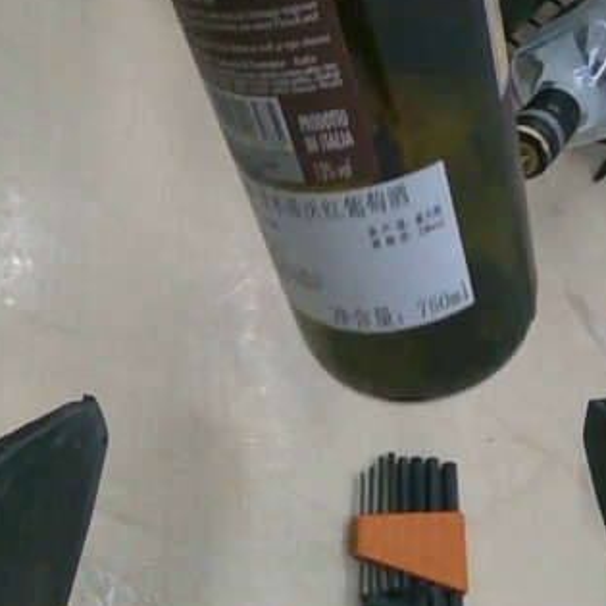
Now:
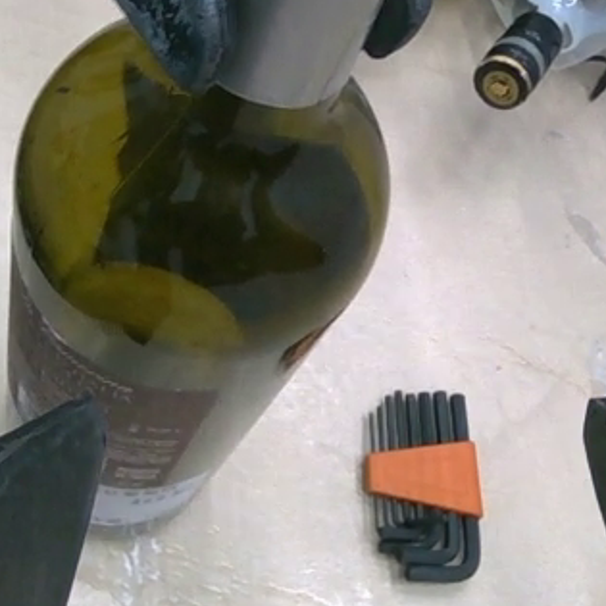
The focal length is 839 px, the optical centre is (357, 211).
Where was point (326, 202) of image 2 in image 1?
moved
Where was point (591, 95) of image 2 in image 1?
[595, 176]
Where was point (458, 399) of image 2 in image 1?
[450, 467]
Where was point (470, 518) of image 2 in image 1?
[455, 593]
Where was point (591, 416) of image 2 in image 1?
on the gripper
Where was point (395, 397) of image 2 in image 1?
[388, 459]
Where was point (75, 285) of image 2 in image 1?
moved
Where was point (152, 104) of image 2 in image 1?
moved
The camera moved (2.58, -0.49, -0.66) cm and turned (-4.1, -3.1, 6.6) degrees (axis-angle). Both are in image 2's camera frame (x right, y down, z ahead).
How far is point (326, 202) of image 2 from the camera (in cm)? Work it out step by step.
Same point in image 1: it moved, so can't triangulate
Estimated depth ≈ 14.0 cm
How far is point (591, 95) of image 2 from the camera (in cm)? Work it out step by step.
Same point in image 1: (595, 176)
Lens distortion: small
With the camera's turn undone = (595, 176) rotated by (4.1, 3.1, -6.6) degrees = (637, 84)
Disparity in x = 637 - 591 = 46 px
Pixels from centre = 637 - 357 = 280 px
Depth = (focal length × move right - pixels from centre × move ahead) / disparity = (839 × 2.58 - 280 × (-0.66)) / 46 = (2164.62 - (-184.8)) / 46 = 2349.42 / 46 = 51.1 cm
